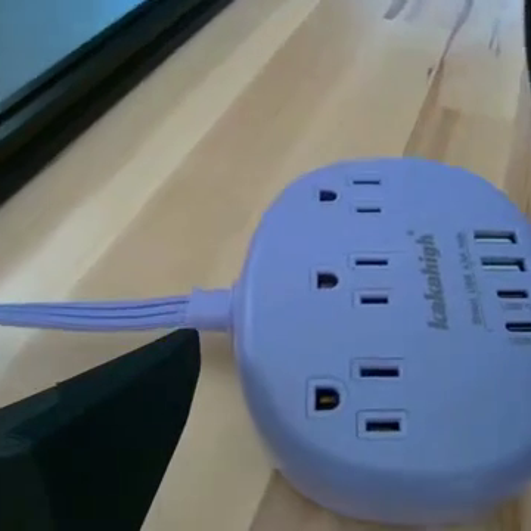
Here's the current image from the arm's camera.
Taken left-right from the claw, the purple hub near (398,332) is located 0.5 cm to the right.
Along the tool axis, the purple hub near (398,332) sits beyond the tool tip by 0.7 cm.
